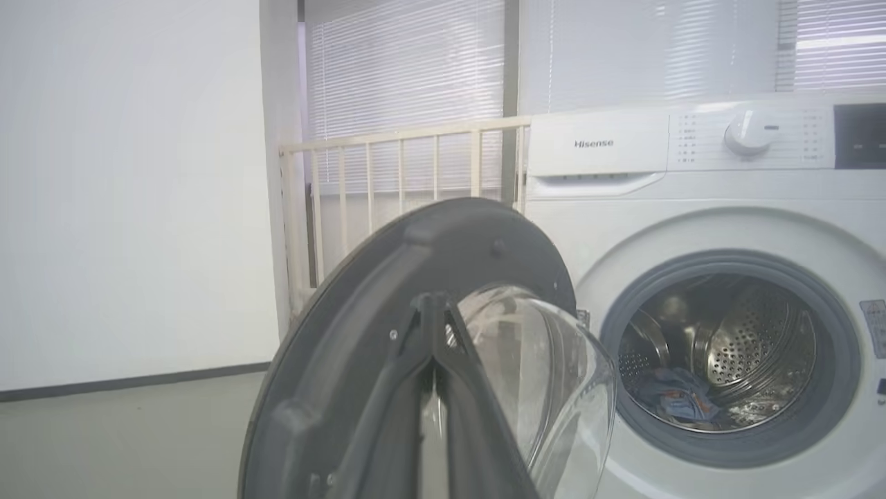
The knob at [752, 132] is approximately 5.5 cm in width.
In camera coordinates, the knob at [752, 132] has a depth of 40.0 cm.
